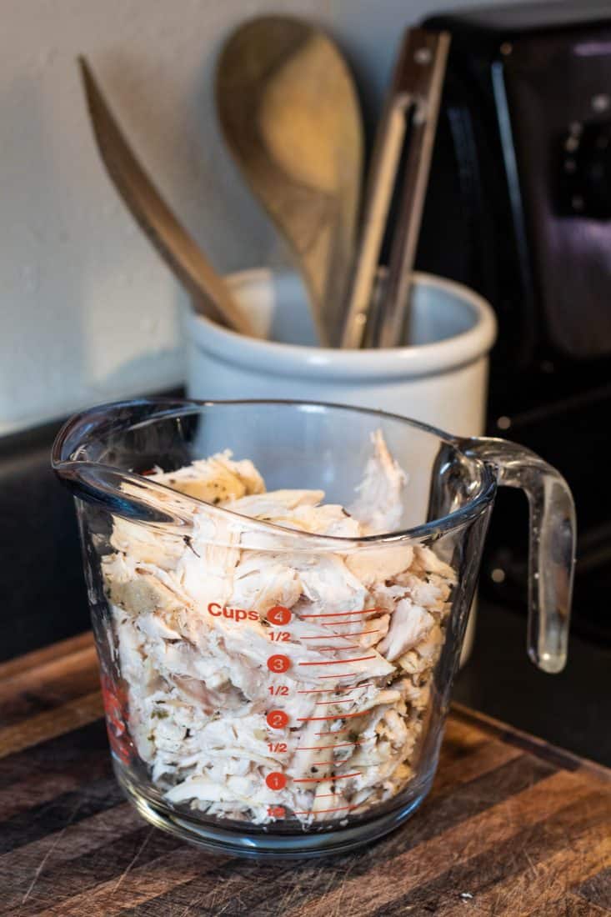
[INFO] the wooden spoon at (297,147) observed depth: 814 mm
[INFO] the glass measuring cup at (291,605) observed depth: 600 mm
[INFO] the glass rim at (257,524) observed depth: 594 mm
[INFO] the shredded chicken at (275,645) observed depth: 601 mm
[INFO] the metal tongs at (383,185) observed depth: 786 mm
[INFO] point (112,221) observed depth: 798 mm
[INFO] the glass measuring cup at (291,605) to the wooden spoon at (297,147) straight line: 291 mm
[INFO] lens-to-point (76,724) distance: 709 mm
